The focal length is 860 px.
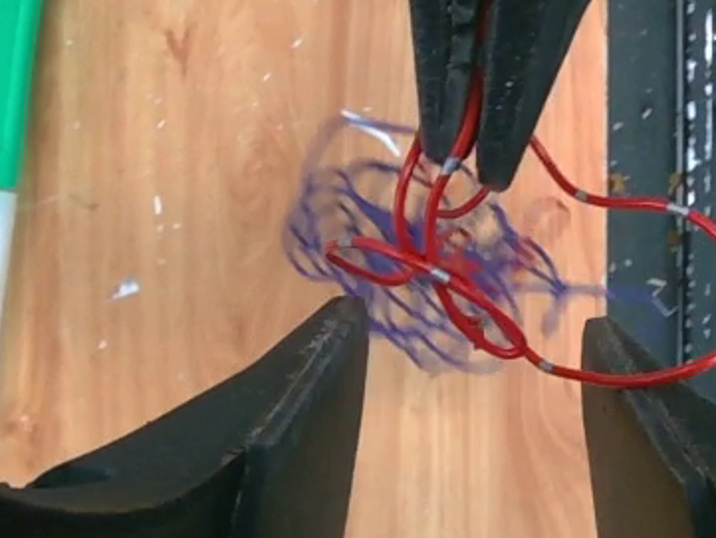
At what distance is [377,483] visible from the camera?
1.345 ft

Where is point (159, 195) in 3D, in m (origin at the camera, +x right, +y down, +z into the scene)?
(-0.092, -0.035, 0.419)

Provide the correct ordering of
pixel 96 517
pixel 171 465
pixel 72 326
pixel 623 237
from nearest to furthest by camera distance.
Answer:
pixel 96 517 < pixel 171 465 < pixel 623 237 < pixel 72 326

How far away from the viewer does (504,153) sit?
107 millimetres

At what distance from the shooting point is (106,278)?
42.4 centimetres

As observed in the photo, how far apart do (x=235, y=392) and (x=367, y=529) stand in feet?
1.065

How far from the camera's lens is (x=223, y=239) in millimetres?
416

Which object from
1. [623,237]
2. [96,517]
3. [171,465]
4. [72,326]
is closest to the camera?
[96,517]

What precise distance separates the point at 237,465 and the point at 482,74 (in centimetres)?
5.2

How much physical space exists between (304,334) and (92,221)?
31.7 cm

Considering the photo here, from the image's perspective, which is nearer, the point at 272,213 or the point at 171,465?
the point at 171,465

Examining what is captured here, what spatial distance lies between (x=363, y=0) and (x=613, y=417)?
0.330m

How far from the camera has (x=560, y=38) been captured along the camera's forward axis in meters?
0.100

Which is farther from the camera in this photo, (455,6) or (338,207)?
(338,207)

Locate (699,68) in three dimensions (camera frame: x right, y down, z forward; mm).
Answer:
(161, -95, 384)

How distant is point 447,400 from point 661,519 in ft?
1.074

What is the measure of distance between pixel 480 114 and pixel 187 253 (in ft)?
1.073

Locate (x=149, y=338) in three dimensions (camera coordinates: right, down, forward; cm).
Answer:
(-9.6, 3.2, 42.2)

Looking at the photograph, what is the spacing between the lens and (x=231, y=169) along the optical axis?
1.359ft

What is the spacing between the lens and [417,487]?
0.407m

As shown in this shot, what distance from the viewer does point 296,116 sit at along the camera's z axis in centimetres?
40.9

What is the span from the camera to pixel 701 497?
71mm
